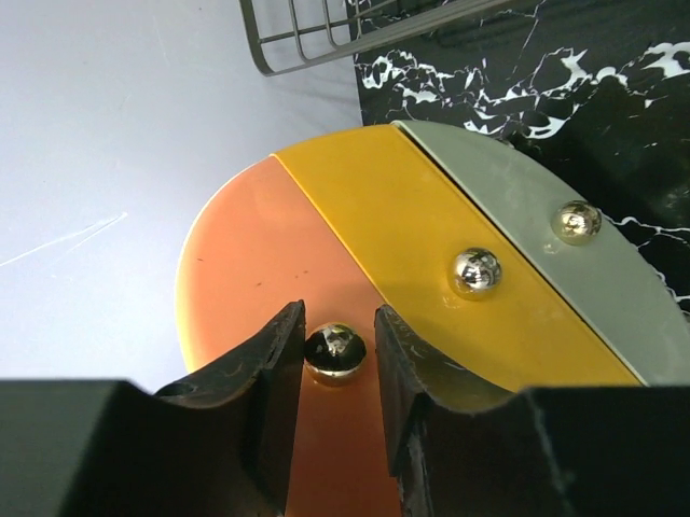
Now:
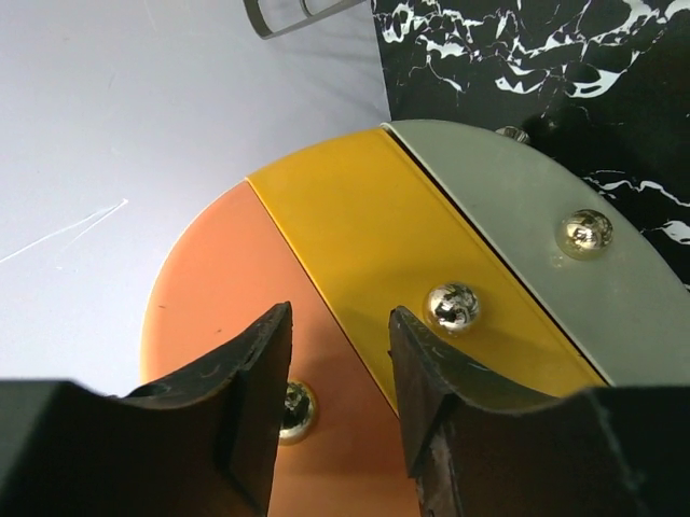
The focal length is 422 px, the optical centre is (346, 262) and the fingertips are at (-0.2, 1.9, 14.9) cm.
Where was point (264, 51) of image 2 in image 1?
[261, 87]
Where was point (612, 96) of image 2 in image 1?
[560, 137]
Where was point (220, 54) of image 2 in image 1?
[223, 86]
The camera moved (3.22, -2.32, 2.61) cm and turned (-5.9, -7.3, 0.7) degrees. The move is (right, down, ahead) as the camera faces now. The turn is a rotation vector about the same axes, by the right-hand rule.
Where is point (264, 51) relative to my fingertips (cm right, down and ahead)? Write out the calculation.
Same point in image 1: (261, 87)
Lens distortion: small
Without the rotation = (261, 87) rotated by (5.9, 7.3, -0.7) degrees = (311, 38)
Shift in x = 311 - 264 = 47 px
Pixels from centre = 311 - 346 = -35 px
Depth = (focal length * move right - pixels from centre * move ahead) / shift = (422 * 3.22 - (-35) * 2.61) / 47 = (1358.84 - (-91.35)) / 47 = 1450.19 / 47 = 30.9 cm
Right of the camera: about -6.1 cm
Down from the camera: about -15.7 cm
From the fingertips = (right, down, depth) - fingertips = (-6.1, -15.7, 30.9) - (-0.2, 1.9, 14.9) = (-5.9, -17.6, 16.0) cm
Would the fingertips close on that exact spot? no
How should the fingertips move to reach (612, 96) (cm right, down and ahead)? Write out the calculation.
Same point in image 1: (560, 137)
Lens distortion: small
Without the rotation = (560, 137) rotated by (5.9, 7.3, -0.7) degrees = (641, 72)
Shift in x = 641 - 612 = 29 px
Pixels from centre = 641 - 346 = 295 px
Depth = (focal length * move right - pixels from centre * move ahead) / shift = (422 * 3.22 - 295 * 2.61) / 29 = (1358.84 - 769.95) / 29 = 588.89 / 29 = 20.3 cm
Right of the camera: about 13.0 cm
Down from the camera: about -8.1 cm
From the fingertips = (right, down, depth) - fingertips = (13.0, -8.1, 20.3) - (-0.2, 1.9, 14.9) = (13.2, -10.0, 5.4) cm
Would the fingertips close on that exact spot? no
